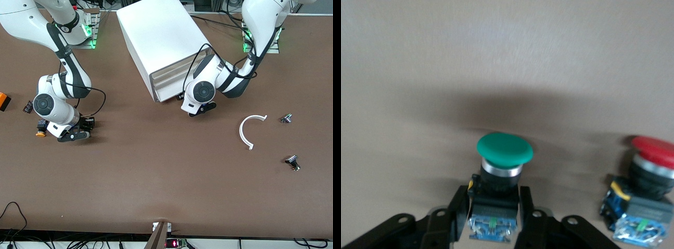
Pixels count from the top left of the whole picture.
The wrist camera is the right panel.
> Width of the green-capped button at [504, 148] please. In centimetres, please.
3.8 cm
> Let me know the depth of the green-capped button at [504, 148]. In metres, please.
0.135 m
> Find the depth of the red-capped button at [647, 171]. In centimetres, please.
14.0 cm
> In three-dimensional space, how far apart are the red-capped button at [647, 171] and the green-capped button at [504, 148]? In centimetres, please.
10.2 cm
